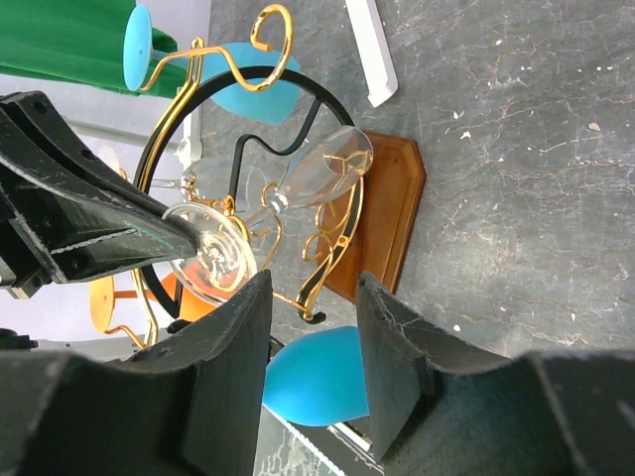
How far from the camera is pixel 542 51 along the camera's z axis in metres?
0.34

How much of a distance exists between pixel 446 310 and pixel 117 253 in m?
0.33

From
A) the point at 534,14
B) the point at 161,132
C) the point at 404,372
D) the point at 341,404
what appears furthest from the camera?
the point at 534,14

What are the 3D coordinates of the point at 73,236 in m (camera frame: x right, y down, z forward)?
(-0.137, -0.002, 0.216)

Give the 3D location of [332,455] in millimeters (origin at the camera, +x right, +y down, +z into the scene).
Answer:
(22, 311, 553)

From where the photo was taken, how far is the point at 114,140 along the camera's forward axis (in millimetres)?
727

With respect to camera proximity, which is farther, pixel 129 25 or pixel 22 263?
pixel 129 25

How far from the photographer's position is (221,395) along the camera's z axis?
71 millimetres

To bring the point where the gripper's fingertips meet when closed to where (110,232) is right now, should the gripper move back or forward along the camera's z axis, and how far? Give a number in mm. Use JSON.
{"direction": "forward", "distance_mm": 64}

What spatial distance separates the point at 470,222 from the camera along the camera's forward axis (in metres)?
0.40

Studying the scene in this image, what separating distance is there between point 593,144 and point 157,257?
1.134 feet

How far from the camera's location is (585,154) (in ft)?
1.05

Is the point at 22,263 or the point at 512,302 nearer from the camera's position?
the point at 22,263

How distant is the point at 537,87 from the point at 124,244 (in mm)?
361

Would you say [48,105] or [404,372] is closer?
[404,372]

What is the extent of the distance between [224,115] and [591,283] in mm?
652

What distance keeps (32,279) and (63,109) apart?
0.62 m

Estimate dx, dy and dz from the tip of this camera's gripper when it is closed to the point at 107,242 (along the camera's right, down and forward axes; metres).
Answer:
(-0.117, -0.015, 0.068)

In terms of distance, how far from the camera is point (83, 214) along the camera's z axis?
20.8 cm

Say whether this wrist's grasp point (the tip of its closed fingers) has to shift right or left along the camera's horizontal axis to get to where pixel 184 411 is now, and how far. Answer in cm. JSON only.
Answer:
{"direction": "left", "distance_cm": 1.6}

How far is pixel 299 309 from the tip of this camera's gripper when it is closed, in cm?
32.1

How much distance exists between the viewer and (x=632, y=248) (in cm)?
30.1

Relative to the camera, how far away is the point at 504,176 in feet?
1.21

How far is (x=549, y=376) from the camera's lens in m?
0.03

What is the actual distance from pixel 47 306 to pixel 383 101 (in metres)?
0.74

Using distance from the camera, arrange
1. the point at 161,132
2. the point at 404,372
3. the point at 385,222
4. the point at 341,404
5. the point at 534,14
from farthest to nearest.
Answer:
the point at 385,222, the point at 534,14, the point at 341,404, the point at 161,132, the point at 404,372

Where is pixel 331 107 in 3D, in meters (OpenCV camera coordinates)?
(0.015, -0.139, 0.408)
